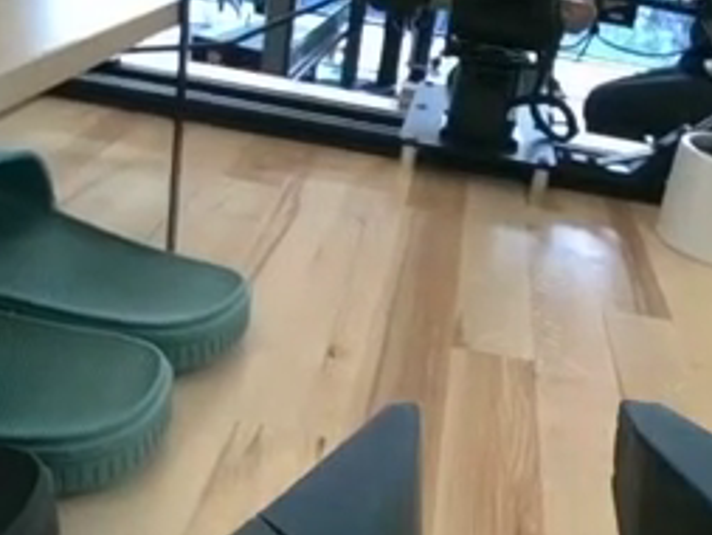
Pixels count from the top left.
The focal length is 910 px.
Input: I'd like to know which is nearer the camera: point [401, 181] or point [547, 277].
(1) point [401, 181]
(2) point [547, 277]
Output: 2
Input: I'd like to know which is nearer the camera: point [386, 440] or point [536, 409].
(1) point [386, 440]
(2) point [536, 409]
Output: 1
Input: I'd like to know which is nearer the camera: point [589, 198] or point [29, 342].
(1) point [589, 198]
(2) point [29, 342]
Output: 2
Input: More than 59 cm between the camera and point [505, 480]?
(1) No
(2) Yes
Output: 1
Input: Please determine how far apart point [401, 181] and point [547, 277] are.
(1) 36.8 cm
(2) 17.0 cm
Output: 2
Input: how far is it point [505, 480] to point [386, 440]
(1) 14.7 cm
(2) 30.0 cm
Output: 2
